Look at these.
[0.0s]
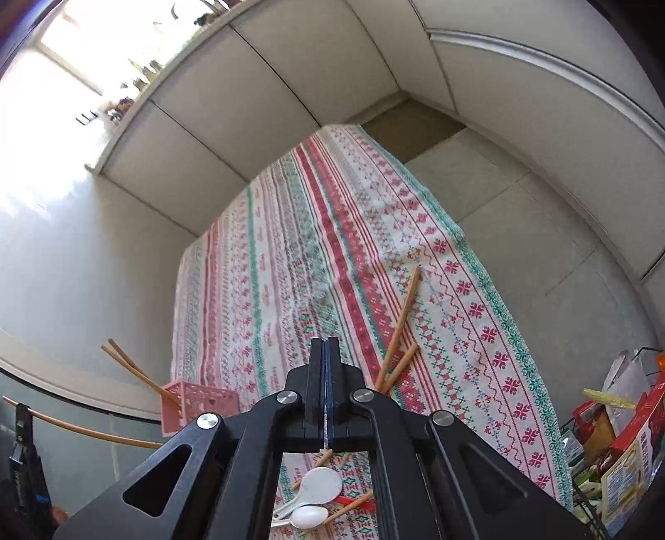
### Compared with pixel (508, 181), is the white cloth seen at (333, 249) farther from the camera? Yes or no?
No.

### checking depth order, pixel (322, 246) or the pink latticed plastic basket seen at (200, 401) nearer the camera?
pink latticed plastic basket seen at (200, 401)

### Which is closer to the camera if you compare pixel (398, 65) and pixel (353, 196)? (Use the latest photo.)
pixel (353, 196)

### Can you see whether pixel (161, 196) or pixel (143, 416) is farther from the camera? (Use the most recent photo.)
pixel (161, 196)

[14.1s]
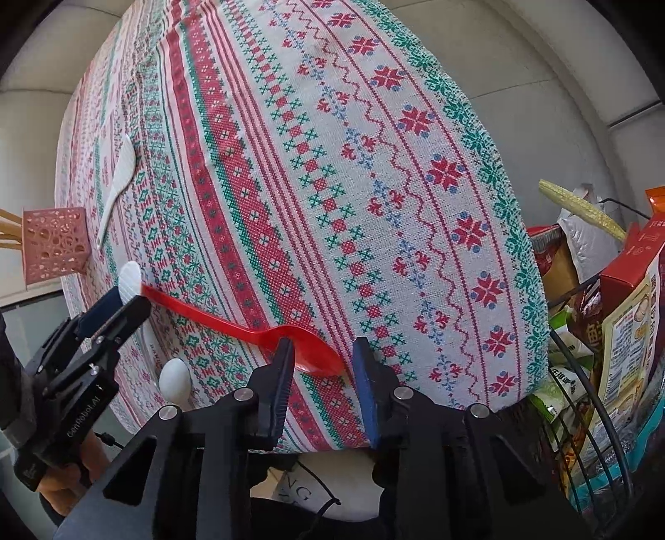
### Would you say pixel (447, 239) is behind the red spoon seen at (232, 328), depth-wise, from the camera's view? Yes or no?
No.

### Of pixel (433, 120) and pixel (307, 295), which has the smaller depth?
pixel (433, 120)

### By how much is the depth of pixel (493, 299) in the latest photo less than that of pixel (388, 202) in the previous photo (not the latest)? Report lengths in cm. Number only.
24

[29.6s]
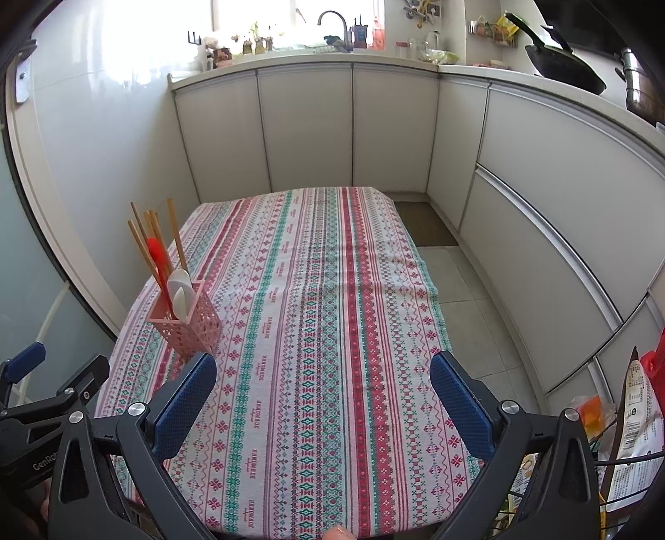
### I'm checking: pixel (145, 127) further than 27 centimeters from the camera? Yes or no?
Yes.

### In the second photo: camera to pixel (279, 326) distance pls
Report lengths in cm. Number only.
15

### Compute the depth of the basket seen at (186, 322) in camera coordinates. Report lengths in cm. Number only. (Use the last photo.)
30

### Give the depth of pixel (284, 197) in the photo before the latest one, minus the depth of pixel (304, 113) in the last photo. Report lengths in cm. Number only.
-82

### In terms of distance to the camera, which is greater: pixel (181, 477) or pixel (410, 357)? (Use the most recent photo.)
pixel (410, 357)

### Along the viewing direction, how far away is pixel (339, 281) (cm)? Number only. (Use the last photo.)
48

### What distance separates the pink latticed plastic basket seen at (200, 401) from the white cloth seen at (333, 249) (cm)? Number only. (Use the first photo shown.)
29

